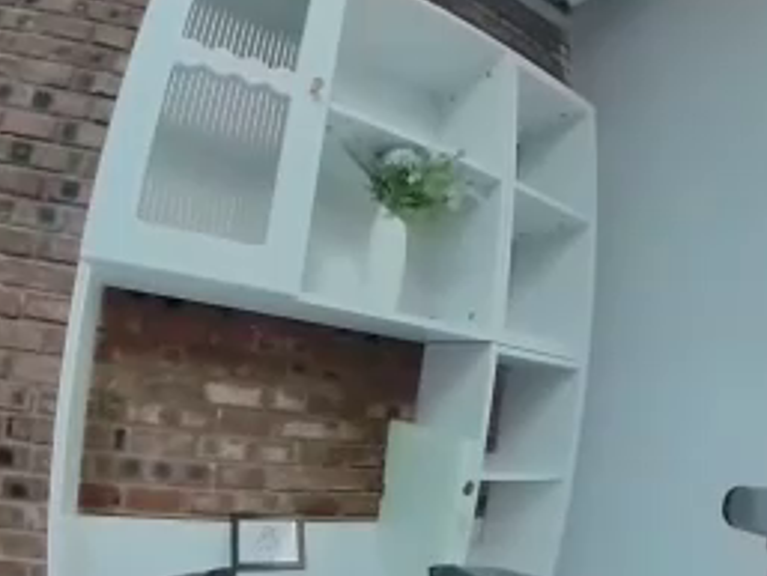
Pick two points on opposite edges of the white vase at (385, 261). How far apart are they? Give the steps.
Physical size: about 18.1 cm
Opposite edges: (381, 311), (389, 213)
Size in the image = sqrt((389 - 381)^2 + (311 - 213)^2) = 98 px
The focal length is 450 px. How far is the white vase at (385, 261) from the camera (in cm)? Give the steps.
Depth = focal length * physical size / size in the image = 450 * 18.1 / 98 = 83.1 cm
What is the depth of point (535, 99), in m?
0.981
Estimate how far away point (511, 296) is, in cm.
114.6
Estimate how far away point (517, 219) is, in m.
1.010
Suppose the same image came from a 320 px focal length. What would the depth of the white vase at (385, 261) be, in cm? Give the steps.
Depth = focal length * physical size / size in the image = 320 * 18.1 / 98 = 59.1 cm
